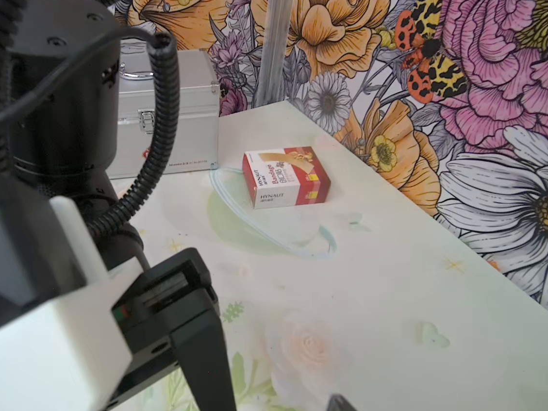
1. Between the spot at pixel (8, 198) and the spot at pixel (438, 67), which is further from where the shot was taken? Return JSON.
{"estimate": "spot at pixel (438, 67)"}
2. What's the distance from my viewpoint to the spot at pixel (401, 384)? In cm, please. Return JSON.
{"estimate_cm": 42.1}
3. Tell me the distance from the camera to the spot at pixel (399, 124). In cm, please. Return JSON.
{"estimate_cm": 64.8}
4. Let me know the depth of the spot at pixel (382, 169). In cm, please. Return JSON.
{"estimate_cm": 70.4}
5. Along the viewing direction, how far away is the spot at pixel (518, 187)? In cm, please. Return JSON.
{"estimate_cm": 53.3}
6. Camera-to-spot at pixel (407, 363) range? In cm, please. Return JSON.
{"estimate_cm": 44.2}
7. For the log: distance between the spot at pixel (518, 187) and the spot at pixel (438, 67)? In cm, please. Return JSON.
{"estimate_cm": 19.4}
